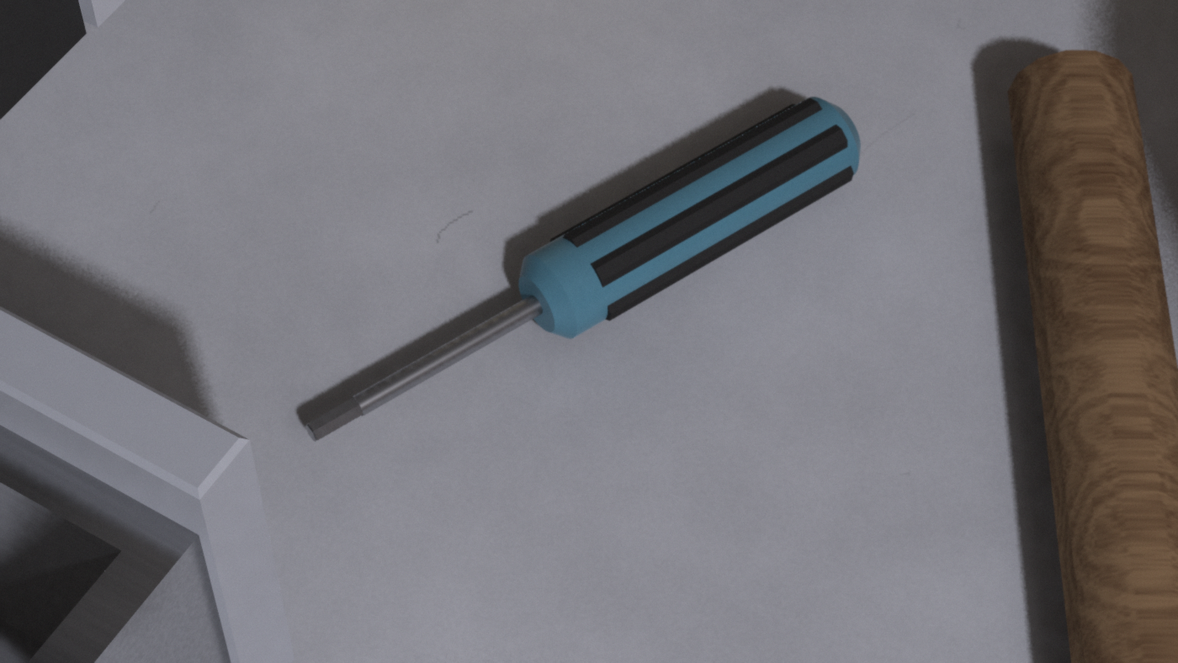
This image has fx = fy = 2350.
What's the range from the camera to the spot at pixel (517, 334)? Measure in inches. Answer in a sentence. Answer: The distance from the camera to the spot at pixel (517, 334) is 17.6 inches.
What's the distance between the spot at pixel (686, 170) and the screwdriver at (653, 237)? Measure in inches. Answer in a sentence. Answer: From the spot at pixel (686, 170) to the screwdriver at (653, 237) it is 0.7 inches.
distance camera the screwdriver at (653, 237)
Measure in inches. Answer in a sentence. Answer: The estimated depth of the screwdriver at (653, 237) from the camera is 17.3 inches.
between the spot at pixel (34, 536) and the spot at pixel (175, 62) which is further from camera
Answer in a sentence. Answer: Given the spot at pixel (34, 536) and the spot at pixel (175, 62), the farther one from the lens is the spot at pixel (175, 62).
The spot at pixel (175, 62) to the spot at pixel (372, 263), how far? Measure in inches. Answer in a sentence. Answer: From the spot at pixel (175, 62) to the spot at pixel (372, 263) it is 2.7 inches.
